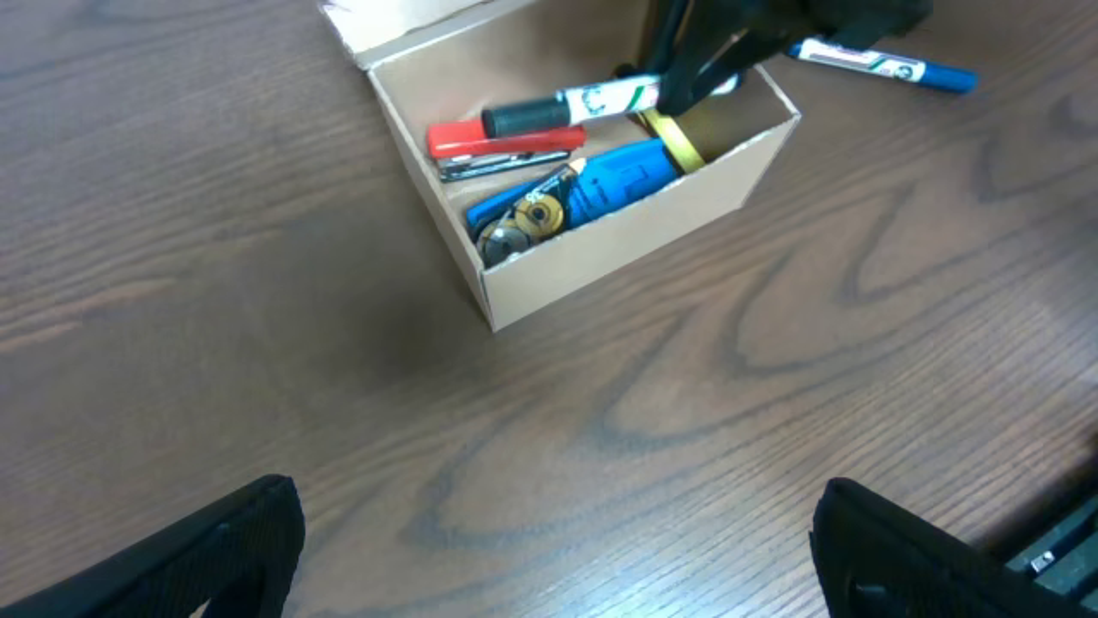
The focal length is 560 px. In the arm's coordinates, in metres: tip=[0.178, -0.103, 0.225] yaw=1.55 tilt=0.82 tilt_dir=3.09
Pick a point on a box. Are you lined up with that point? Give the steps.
Box: pixel (455, 57)
Where the gripper would land if it went straight down: (537, 515)
Error right in the picture: about -0.052 m
Error up in the picture: about 0.244 m
Picture right, in the arm's axes = (cos(yaw), sin(yaw)) = (cos(1.55), sin(1.55)) = (0.021, 1.000)
Picture up, in the arm's axes = (-sin(yaw), cos(yaw)) = (-1.000, 0.021)
Move = error right * picture right + error up * picture up = -0.052 * (0.021, 1.000) + 0.244 * (-1.000, 0.021) = (-0.245, -0.047) m
Target = tip + move = (0.178, -0.103) + (-0.245, -0.047) = (-0.067, -0.150) m
Distance to move = sqrt((-0.245)^2 + (-0.047)^2) = 0.249 m
Lined up (within 0.02 m)? 0.249 >= 0.02, so no
